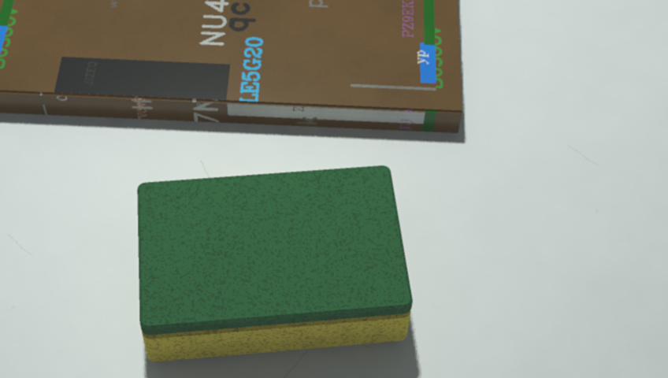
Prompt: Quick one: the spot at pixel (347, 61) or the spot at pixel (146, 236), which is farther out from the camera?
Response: spot at pixel (347, 61)

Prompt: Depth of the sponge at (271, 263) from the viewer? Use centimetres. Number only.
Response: 41.2

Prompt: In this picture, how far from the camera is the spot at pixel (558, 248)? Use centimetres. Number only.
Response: 45.3

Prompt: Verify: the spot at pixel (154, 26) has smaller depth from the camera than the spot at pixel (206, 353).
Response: no

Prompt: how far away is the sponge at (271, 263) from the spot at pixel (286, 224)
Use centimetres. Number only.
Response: 1.7

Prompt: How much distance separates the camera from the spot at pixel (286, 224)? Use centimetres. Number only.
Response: 42.2

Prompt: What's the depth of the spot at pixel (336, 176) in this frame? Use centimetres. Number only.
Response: 43.5

